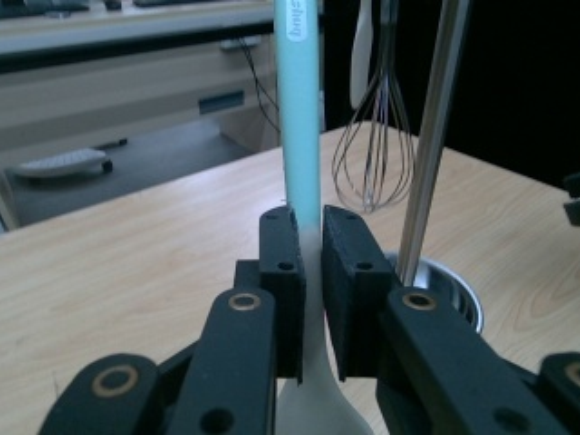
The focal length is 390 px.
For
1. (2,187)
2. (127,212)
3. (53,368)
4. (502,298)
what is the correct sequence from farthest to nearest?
(2,187)
(127,212)
(502,298)
(53,368)

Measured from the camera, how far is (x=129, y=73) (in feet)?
4.430

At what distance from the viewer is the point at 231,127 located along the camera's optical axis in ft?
7.019

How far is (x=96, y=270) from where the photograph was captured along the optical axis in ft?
1.407

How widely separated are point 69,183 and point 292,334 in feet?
6.553

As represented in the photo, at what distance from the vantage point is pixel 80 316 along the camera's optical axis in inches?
14.71

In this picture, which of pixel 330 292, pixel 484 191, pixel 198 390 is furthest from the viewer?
pixel 484 191

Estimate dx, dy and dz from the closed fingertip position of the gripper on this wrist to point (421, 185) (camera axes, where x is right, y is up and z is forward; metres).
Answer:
(0.101, 0.033, 0.205)

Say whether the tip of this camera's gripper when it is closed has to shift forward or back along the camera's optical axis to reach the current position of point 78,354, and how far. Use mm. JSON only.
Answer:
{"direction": "forward", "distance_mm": 223}

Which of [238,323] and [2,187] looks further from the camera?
[2,187]

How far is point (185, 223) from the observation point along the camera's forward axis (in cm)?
50.5

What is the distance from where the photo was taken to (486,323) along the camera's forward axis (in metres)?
0.371

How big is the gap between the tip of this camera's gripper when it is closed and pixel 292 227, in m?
0.020

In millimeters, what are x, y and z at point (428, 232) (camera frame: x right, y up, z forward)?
(167, -19, 488)

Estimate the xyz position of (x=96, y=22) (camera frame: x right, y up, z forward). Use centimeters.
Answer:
(-60.2, 60.8, 118.4)

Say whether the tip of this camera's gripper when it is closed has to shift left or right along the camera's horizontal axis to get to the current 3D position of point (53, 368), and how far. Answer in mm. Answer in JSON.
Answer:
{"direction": "left", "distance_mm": 206}

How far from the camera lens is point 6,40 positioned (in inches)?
41.83

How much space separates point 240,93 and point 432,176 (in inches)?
57.19

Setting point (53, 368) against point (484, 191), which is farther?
point (484, 191)

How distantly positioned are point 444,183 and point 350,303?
558 millimetres

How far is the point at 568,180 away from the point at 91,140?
4.637 ft

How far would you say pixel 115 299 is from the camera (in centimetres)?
39.2

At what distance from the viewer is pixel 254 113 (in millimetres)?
1873

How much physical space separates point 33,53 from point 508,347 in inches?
43.87

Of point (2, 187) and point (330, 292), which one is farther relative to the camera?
point (2, 187)

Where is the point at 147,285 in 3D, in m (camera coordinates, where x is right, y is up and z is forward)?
(-0.152, -0.072, 0.409)

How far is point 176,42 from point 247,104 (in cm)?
59.8
